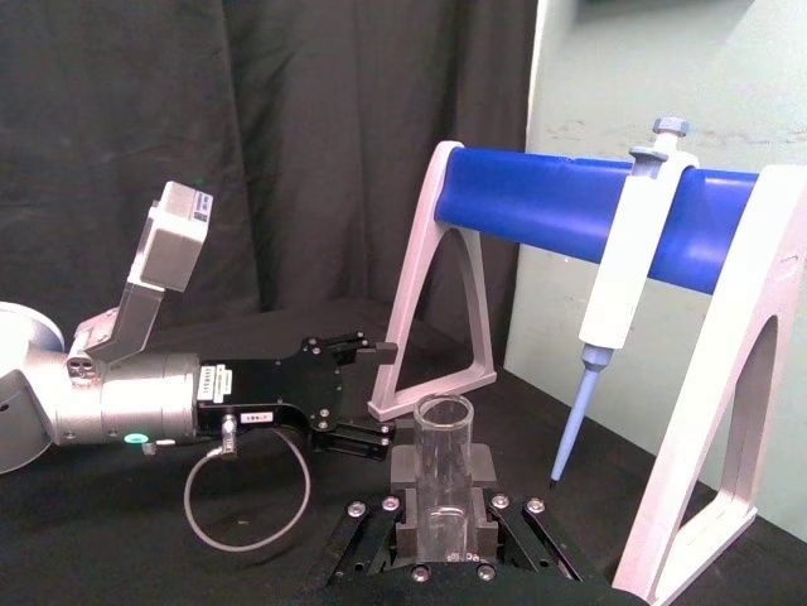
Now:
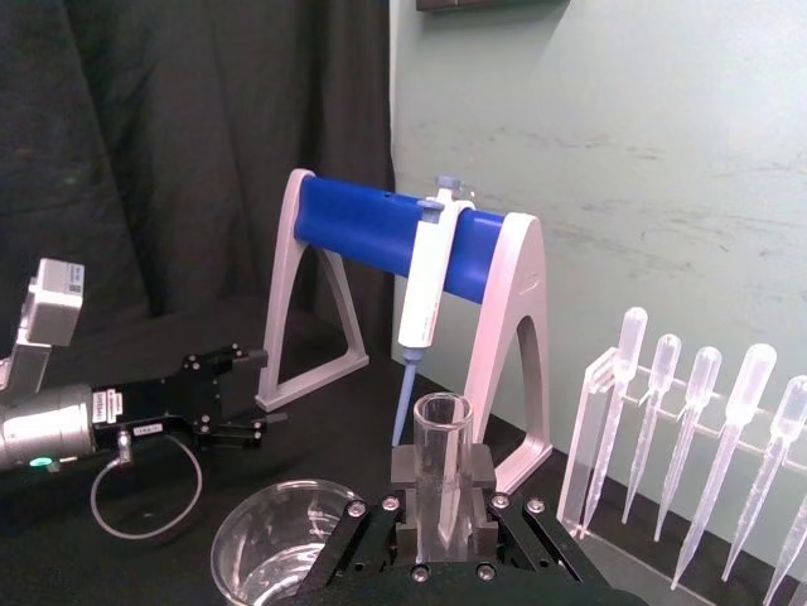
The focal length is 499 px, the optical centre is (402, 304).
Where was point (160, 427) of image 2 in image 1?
[271, 416]
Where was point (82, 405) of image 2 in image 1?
[189, 377]
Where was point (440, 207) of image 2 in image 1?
[662, 157]
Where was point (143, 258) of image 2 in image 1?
[259, 249]
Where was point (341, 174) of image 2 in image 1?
hidden
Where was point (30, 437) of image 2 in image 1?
[129, 406]
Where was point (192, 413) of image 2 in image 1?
[309, 405]
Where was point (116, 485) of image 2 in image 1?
[213, 482]
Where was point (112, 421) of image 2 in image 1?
[219, 400]
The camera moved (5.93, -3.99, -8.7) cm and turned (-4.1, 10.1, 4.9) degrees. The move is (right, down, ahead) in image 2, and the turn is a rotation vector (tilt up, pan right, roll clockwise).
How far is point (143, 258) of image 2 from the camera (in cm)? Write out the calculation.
In image 1: (259, 249)
Lens distortion: small
With the camera's turn undone = (259, 249) rotated by (4.1, -10.1, -4.9) degrees = (149, 225)
Shift in y = 225 − 258 = -33 px
Pixels from centre = 225 − 304 = -79 px
Depth = (focal length × move down − pixels from centre × move ahead) / shift = (499 × (-3.99) − (-79) × (-8.7)) / (-33) = (-1991.01 − 687.3) / (-33) = -2678.31 / (-33) = 81.2 cm
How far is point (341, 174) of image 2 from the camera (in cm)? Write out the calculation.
In image 1: hidden, so can't triangulate
Depth ≈ 95.3 cm
